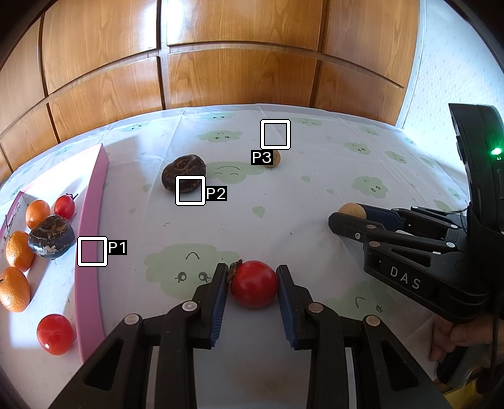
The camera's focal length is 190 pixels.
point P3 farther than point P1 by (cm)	17.6
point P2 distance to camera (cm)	17.1
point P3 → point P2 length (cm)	18.1
